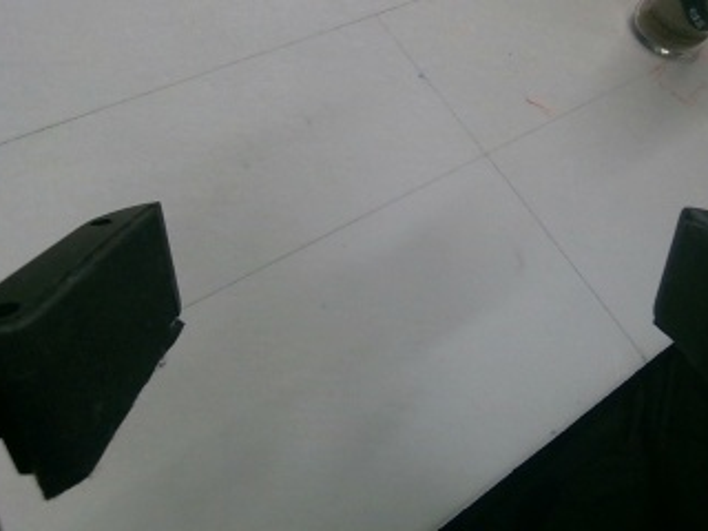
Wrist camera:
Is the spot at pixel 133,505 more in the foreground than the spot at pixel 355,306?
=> yes
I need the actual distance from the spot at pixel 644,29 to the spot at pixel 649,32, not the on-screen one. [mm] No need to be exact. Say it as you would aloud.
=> three millimetres
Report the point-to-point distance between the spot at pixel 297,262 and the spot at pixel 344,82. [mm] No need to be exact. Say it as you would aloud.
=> eighty-nine millimetres
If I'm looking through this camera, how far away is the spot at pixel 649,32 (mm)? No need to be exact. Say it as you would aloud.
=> two hundred forty millimetres
